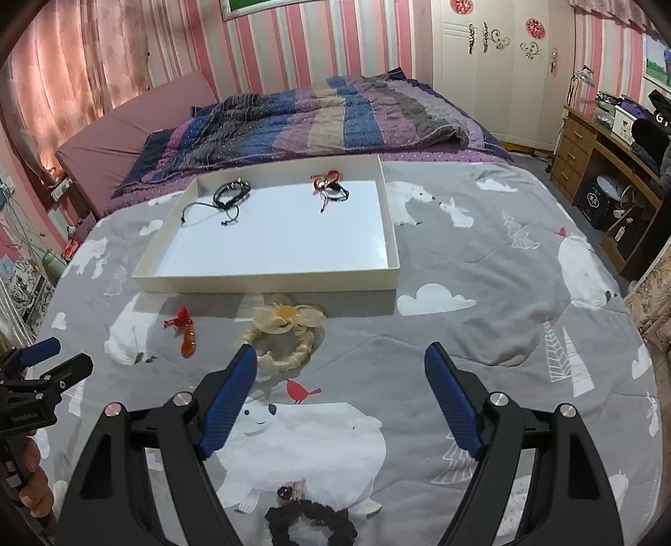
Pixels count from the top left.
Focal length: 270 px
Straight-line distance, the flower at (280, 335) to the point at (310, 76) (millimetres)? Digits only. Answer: 2850
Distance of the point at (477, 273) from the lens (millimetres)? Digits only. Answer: 265
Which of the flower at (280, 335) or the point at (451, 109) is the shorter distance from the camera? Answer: flower at (280, 335)
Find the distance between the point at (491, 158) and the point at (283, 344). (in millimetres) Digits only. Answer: 1143
